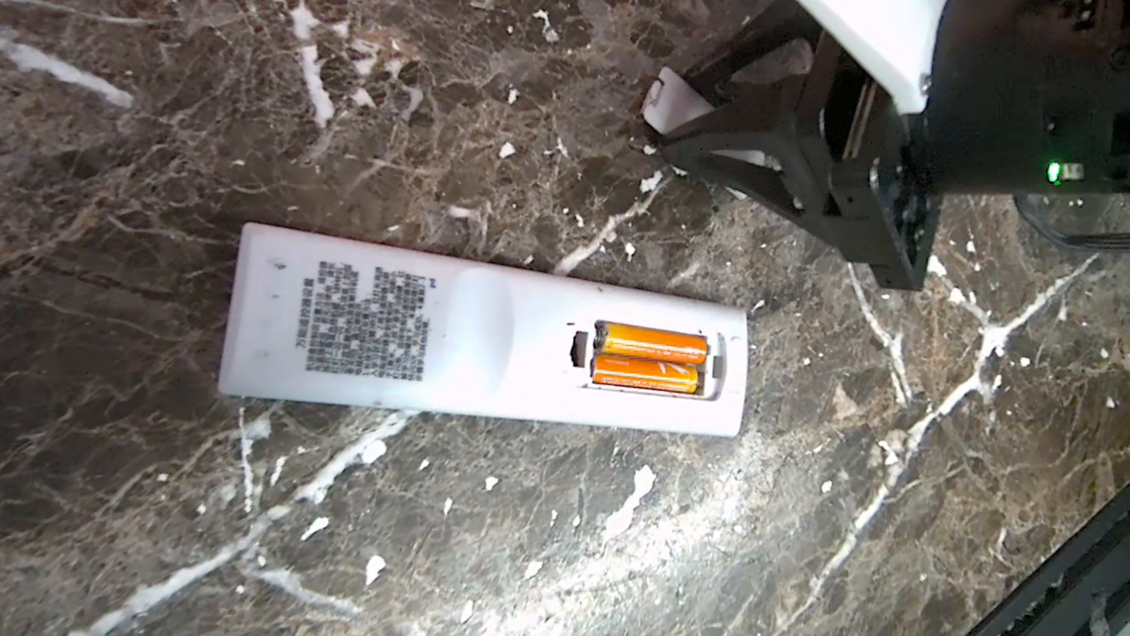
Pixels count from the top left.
Question: Which way must the batteries move to reach the printed label, left or right?
Answer: left

Question: Compared with the remote control, is the batteries further right or left in the photo?
Answer: right

